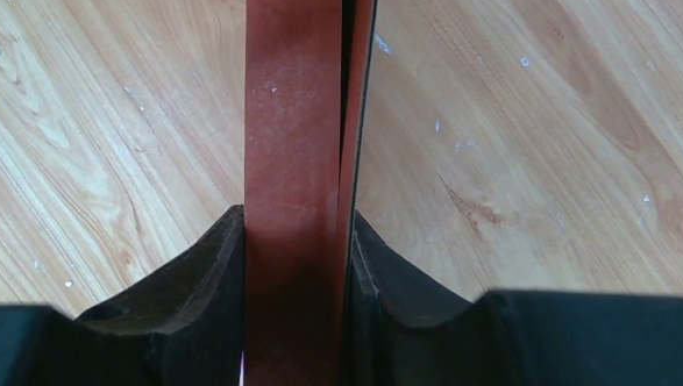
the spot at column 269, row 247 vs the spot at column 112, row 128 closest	The spot at column 269, row 247.
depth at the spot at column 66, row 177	20.0 centimetres.
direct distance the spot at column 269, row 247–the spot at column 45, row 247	13.9 centimetres.
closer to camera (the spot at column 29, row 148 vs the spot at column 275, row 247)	The spot at column 275, row 247.
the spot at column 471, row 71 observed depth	19.3 centimetres.
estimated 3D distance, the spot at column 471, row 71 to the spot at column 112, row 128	14.6 centimetres.
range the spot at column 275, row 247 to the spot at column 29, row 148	14.4 centimetres.
